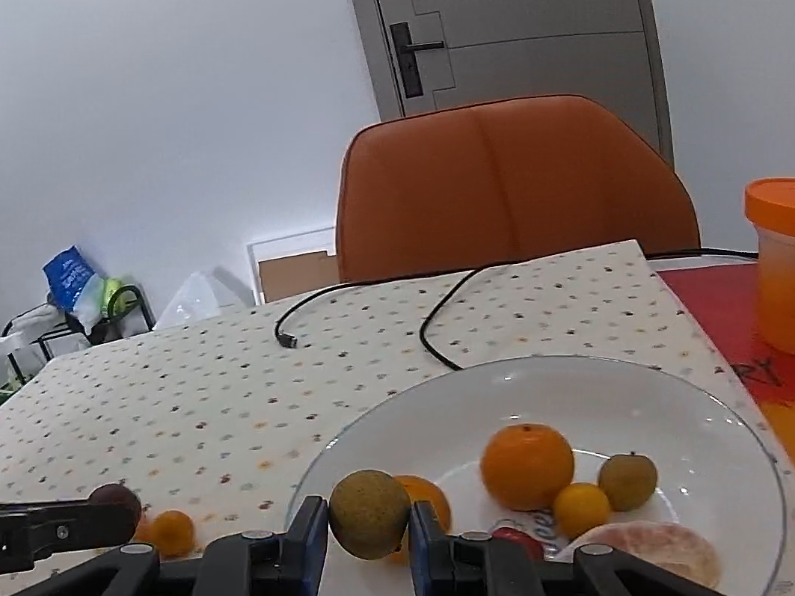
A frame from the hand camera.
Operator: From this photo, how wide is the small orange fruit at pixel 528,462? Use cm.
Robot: Approx. 4.2 cm.
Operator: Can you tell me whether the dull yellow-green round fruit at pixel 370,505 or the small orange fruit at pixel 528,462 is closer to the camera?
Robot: The dull yellow-green round fruit.
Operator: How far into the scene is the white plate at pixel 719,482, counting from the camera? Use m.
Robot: Approx. 0.205 m.
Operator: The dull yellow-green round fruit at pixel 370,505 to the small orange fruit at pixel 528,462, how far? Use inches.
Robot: Approx. 4.8 in.
